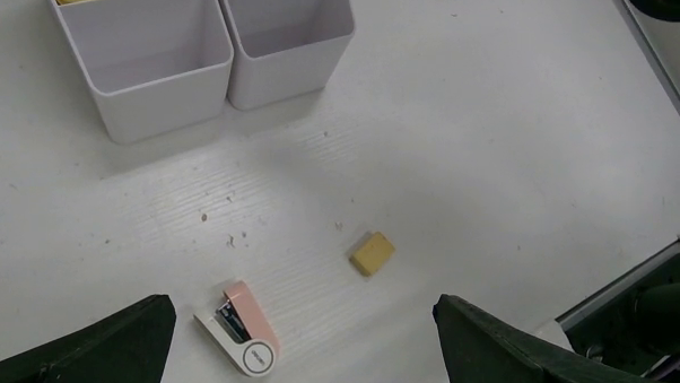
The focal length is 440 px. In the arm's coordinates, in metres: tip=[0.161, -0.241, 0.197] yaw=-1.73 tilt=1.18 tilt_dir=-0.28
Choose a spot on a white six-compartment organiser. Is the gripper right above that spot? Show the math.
White six-compartment organiser: at (154, 46)
Going straight down, the gripper lands at: (247, 342)
Gap right in the picture ≈ -0.077 m
Gap up in the picture ≈ 0.201 m
Picture right, in the arm's axes = (cos(yaw), sin(yaw)) = (cos(-1.73), sin(-1.73)) = (-0.159, -0.987)
Picture up, in the arm's axes = (-sin(yaw), cos(yaw)) = (0.987, -0.159)
Move = gap right · picture right + gap up · picture up = -0.077 · (-0.159, -0.987) + 0.201 · (0.987, -0.159) = (0.211, 0.044) m
Target = tip + move = (0.161, -0.241) + (0.211, 0.044) = (0.372, -0.197) m
Length of the move = √(0.211² + 0.044²) = 0.216 m
Lined up (within 0.02 m)? 0.216 ≥ 0.02, so no
